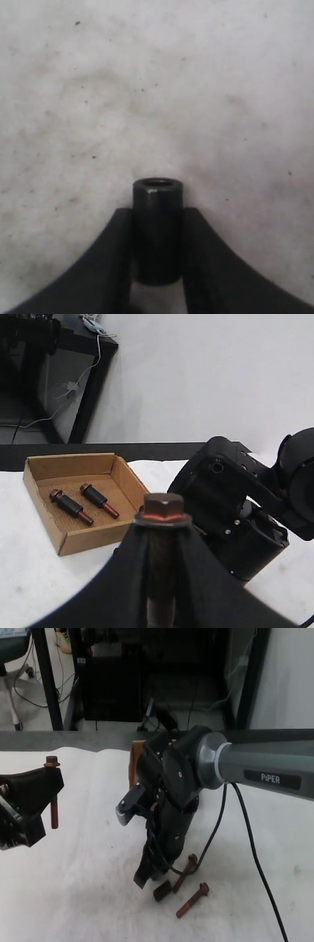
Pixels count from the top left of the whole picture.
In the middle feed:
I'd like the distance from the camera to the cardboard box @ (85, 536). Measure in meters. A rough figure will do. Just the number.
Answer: 0.40
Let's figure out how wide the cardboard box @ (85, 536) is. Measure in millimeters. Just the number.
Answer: 165
